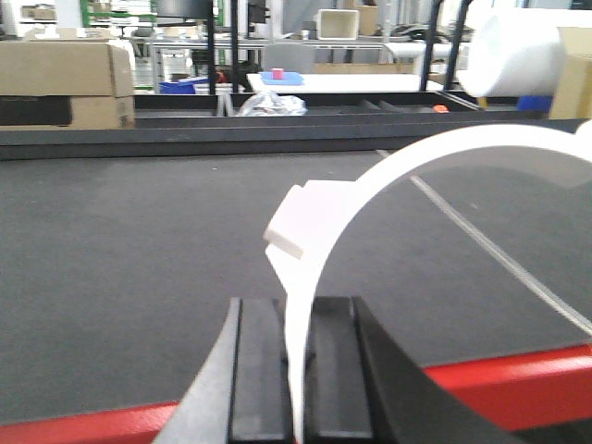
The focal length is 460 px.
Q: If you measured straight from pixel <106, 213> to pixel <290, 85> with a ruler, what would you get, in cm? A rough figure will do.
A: Approx. 209 centimetres.
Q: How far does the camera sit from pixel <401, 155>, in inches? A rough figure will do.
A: Approx. 6 inches.
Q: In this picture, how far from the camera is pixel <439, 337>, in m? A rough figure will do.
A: Approx. 0.64 metres.
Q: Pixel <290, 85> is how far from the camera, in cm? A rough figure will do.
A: Approx. 289 centimetres.
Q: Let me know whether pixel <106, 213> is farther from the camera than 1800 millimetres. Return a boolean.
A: False
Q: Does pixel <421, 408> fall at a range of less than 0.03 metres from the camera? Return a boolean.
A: False
